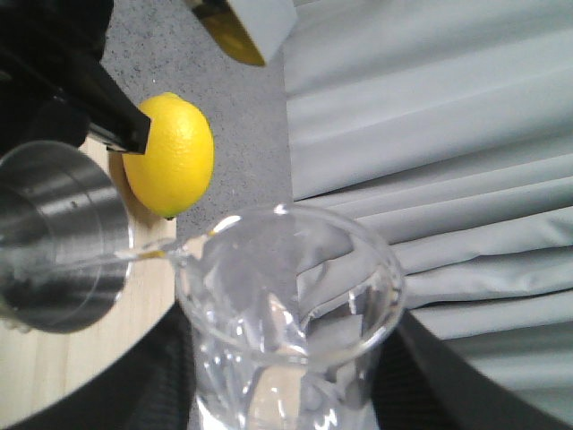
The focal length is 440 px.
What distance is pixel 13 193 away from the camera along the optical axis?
0.116 meters

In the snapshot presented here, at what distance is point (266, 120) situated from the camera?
663 mm

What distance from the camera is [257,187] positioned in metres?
0.586

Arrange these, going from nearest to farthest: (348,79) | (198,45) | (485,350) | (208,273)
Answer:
(208,273), (198,45), (485,350), (348,79)

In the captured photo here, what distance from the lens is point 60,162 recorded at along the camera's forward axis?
118 millimetres

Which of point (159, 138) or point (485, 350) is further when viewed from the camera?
point (485, 350)

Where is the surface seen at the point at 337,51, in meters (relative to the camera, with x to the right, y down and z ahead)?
(0.083, -0.264, 0.756)

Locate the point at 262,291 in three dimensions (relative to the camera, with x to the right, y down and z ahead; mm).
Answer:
(-7, 24, 121)

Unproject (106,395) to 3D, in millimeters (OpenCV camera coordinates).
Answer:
(-29, 30, 70)

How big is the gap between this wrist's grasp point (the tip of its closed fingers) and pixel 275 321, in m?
0.011

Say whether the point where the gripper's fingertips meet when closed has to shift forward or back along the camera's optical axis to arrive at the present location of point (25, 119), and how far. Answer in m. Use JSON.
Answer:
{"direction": "forward", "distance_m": 0.018}

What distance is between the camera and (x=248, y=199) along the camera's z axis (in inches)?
21.78

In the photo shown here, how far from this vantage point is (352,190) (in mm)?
694

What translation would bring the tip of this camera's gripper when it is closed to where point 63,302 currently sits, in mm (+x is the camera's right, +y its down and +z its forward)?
(-62, -5, 3)

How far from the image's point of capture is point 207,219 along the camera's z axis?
17.87 inches

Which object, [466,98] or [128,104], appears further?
[466,98]

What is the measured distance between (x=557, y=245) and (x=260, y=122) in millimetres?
421

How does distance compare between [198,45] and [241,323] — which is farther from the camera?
[198,45]

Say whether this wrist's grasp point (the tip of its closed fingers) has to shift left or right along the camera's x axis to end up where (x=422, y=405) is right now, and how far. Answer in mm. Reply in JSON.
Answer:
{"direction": "right", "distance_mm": 22}

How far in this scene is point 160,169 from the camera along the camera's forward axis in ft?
0.950

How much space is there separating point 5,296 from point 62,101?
0.068 metres

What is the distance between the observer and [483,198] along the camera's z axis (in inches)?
22.68

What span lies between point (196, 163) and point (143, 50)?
16.8 centimetres

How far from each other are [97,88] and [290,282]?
0.110 metres

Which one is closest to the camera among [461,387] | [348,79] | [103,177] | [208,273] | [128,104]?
[461,387]

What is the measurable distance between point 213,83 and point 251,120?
3.80 inches

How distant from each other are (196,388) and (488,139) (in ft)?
2.024
